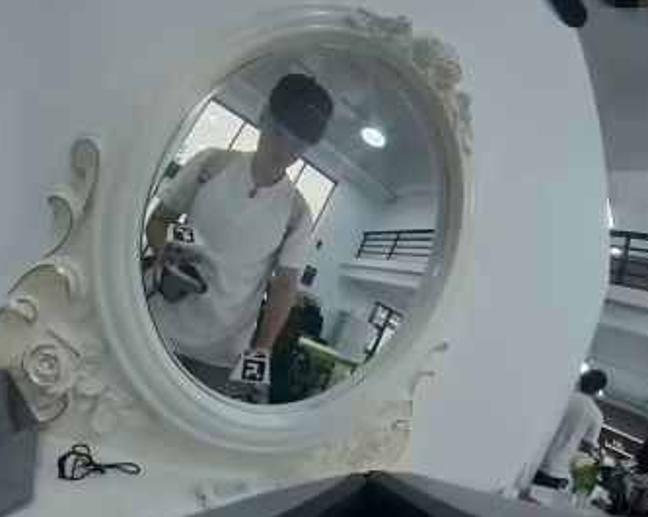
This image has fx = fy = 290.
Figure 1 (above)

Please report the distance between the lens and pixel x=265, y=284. about 42 centimeters
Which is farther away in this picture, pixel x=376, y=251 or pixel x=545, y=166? pixel x=545, y=166
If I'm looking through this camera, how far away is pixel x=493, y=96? about 56 centimeters
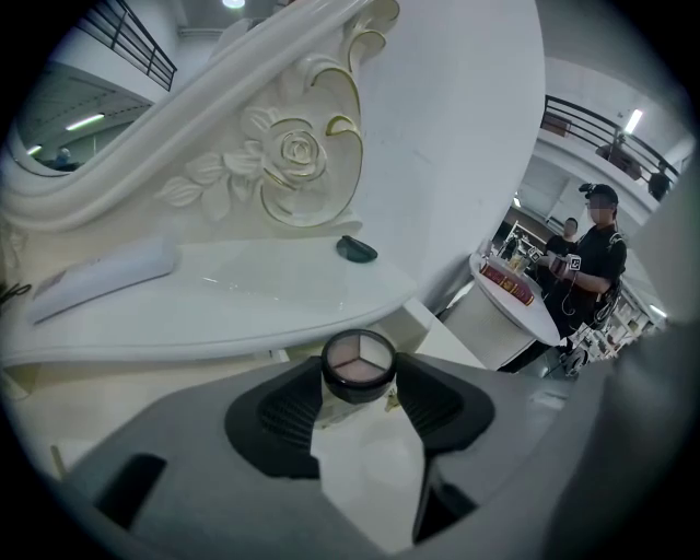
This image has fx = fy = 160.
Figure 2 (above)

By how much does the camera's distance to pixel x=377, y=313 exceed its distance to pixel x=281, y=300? about 2 centimeters
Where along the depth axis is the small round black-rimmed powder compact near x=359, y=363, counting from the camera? about 9 centimeters
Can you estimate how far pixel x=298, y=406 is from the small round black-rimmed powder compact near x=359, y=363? about 4 centimeters
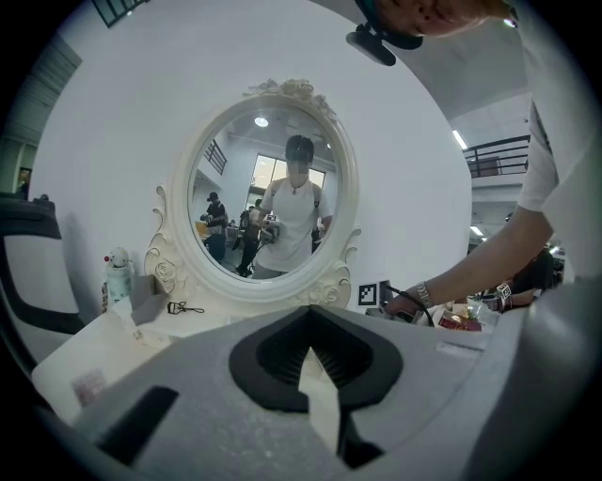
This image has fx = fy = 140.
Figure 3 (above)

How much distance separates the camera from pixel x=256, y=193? about 41 centimeters
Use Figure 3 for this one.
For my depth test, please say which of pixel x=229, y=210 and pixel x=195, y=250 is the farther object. pixel x=229, y=210
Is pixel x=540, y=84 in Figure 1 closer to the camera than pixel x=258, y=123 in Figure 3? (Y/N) N
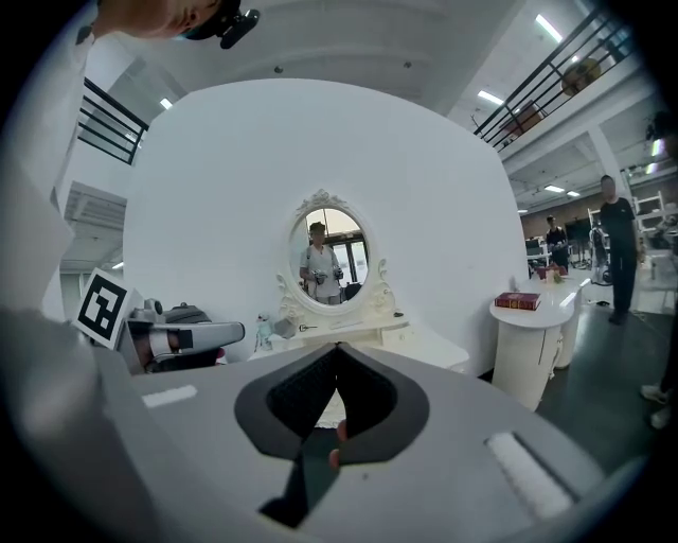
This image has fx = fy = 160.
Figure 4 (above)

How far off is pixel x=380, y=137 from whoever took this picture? about 93 centimeters
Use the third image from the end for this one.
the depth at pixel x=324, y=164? about 15 centimeters
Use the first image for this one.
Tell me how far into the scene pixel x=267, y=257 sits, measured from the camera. about 42 centimeters
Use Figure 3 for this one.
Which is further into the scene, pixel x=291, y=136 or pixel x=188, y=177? pixel x=291, y=136
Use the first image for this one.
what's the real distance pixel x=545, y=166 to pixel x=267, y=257 about 79 centimeters
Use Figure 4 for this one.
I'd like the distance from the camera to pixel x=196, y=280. about 88 centimeters
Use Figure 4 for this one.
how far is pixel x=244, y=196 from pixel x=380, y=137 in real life about 101 centimeters
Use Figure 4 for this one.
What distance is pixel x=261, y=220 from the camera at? about 89 centimeters
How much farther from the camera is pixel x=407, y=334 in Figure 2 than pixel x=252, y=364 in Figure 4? 11 centimeters
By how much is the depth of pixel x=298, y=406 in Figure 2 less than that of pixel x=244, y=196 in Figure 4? 83 centimeters
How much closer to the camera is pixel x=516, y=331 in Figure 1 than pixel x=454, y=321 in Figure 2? 11 centimeters
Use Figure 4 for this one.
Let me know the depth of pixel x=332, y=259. about 95 centimeters
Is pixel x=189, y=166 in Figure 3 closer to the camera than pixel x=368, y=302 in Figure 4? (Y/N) Y
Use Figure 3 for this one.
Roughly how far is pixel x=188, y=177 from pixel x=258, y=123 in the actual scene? about 27 centimeters
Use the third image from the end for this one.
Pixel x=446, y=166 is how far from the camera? about 31 centimeters
